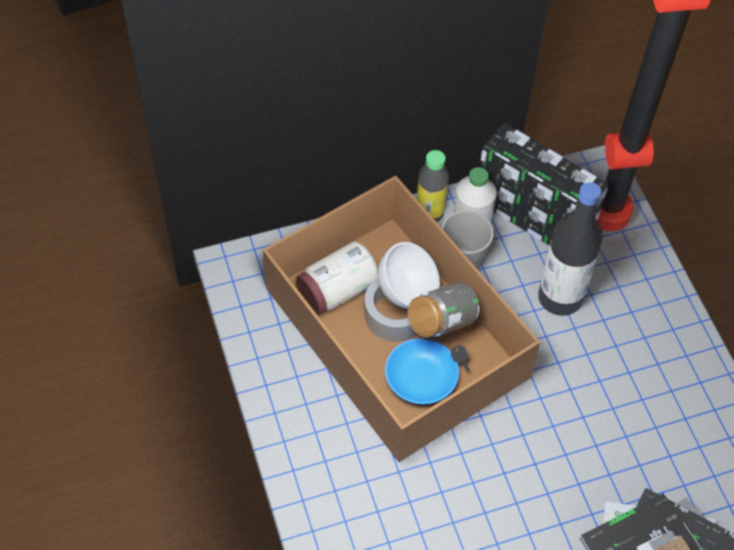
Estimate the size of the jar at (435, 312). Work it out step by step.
True size: about 11.1 cm
Opposite edges: (409, 321), (476, 299)
Size in the image = sqrt((476 - 409)^2 + (321 - 299)^2) = 71 px
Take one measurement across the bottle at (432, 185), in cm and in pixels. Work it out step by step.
True size: about 4.7 cm
Opposite edges: (419, 184), (447, 187)
Size in the image = sqrt((447 - 419)^2 + (187 - 184)^2) = 28 px
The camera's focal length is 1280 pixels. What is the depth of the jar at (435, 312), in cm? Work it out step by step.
Distance = focal length * true size / size in the image = 1280 * 11.1 / 71 = 200.1 cm
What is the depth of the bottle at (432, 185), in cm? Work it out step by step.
Distance = focal length * true size / size in the image = 1280 * 4.7 / 28 = 214.9 cm
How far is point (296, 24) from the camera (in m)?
2.307
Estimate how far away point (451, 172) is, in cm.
286.3
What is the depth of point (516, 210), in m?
2.179
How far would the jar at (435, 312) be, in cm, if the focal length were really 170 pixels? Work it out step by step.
Distance = focal length * true size / size in the image = 170 * 11.1 / 71 = 26.6 cm
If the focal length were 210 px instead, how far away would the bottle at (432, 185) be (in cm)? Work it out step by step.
Distance = focal length * true size / size in the image = 210 * 4.7 / 28 = 35.2 cm
